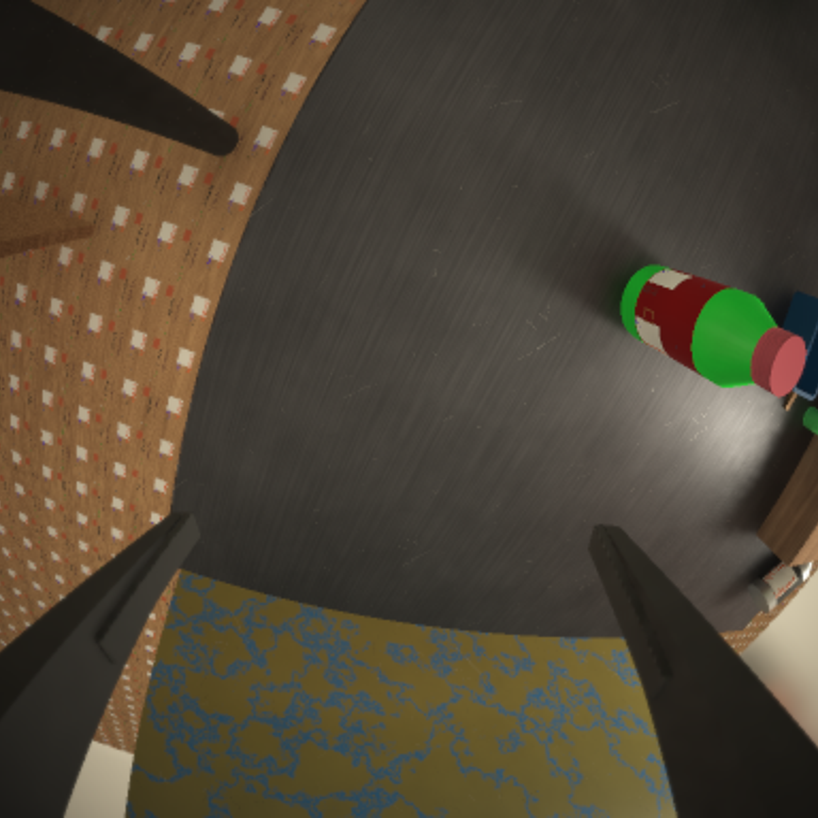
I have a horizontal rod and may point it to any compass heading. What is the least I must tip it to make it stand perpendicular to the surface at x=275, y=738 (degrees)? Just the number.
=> 0
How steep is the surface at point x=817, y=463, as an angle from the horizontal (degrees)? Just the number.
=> 90
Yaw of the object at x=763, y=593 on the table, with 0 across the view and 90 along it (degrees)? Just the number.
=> 31
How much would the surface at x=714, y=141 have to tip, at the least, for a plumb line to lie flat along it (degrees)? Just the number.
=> 90
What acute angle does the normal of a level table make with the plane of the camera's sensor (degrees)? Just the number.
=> 63
